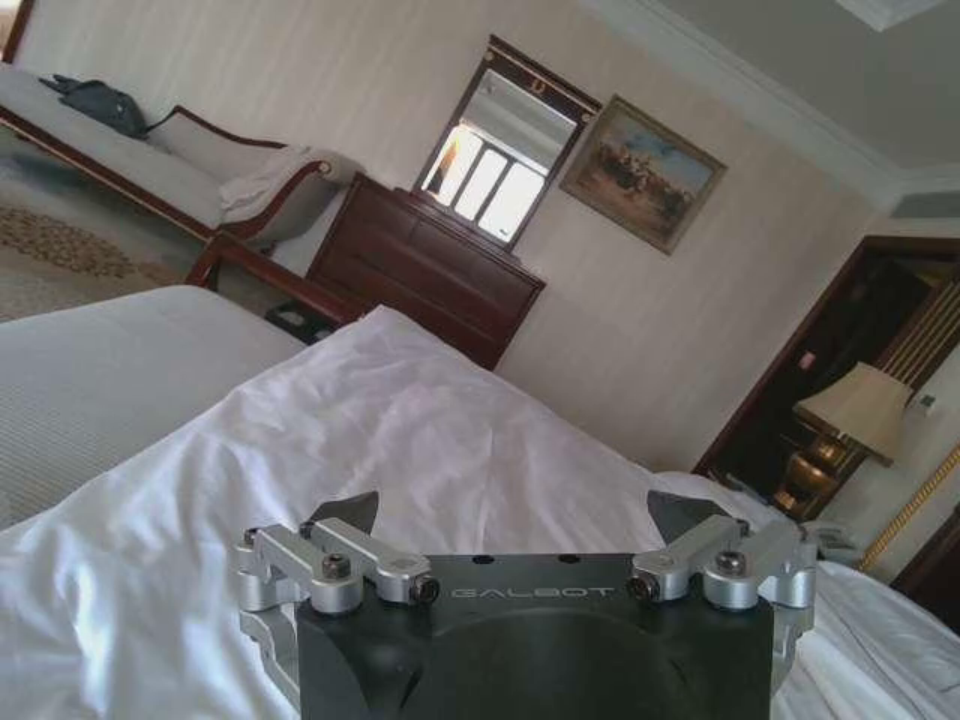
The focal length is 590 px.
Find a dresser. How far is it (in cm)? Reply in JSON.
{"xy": [392, 254], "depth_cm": 315.6}
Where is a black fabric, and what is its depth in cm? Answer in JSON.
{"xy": [92, 98], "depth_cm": 307.7}
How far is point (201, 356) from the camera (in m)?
1.27
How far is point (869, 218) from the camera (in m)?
3.53
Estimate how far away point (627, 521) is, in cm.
127.4
